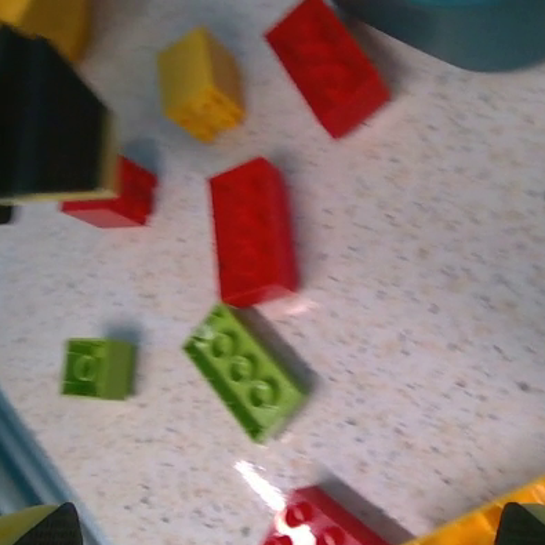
**Which of the gripper's sides, right or left, faces the yellow brick at pixel (200, 77) from the wrist camera's view?**
left

**Were the yellow brick at pixel (200, 77) moved across to the gripper's other side, would it appear left of the gripper in the image?**
no

